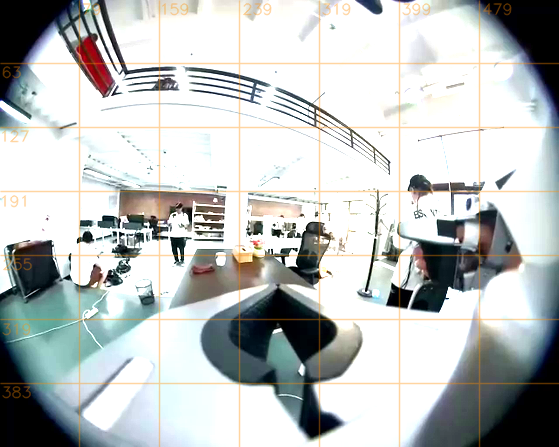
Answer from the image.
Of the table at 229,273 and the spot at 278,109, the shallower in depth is the table at 229,273.
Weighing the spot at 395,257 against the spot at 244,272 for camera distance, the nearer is the spot at 244,272.
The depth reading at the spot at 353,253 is 4.87 meters.
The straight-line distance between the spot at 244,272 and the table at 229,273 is 0.11 meters.
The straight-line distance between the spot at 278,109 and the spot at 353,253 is 5.37 meters.
